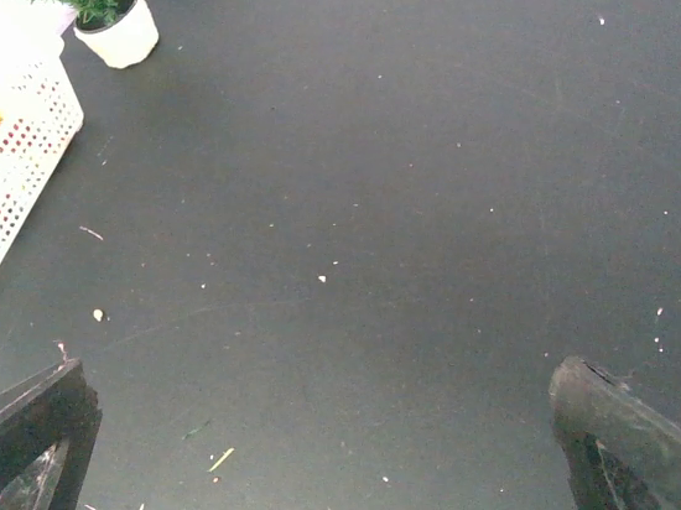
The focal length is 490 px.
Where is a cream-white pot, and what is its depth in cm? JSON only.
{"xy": [124, 36], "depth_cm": 64.6}
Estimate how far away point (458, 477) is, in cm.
31.2
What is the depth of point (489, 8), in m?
0.543
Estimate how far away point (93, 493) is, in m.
0.374
